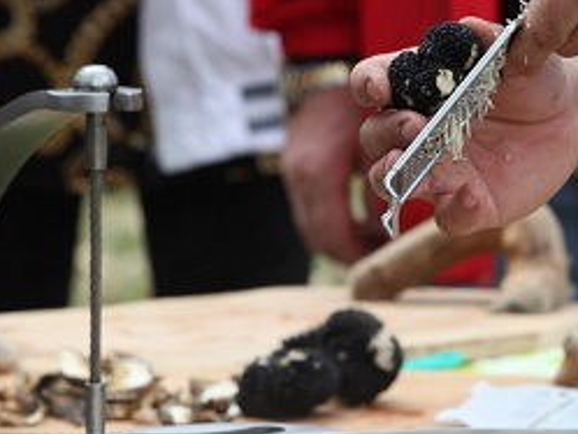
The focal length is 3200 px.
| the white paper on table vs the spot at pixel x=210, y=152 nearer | The white paper on table. |
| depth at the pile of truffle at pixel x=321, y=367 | 2.07 m. |
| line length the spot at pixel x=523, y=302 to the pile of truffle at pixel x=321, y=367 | 0.40 m. |
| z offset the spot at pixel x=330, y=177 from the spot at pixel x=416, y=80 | 1.19 m. |
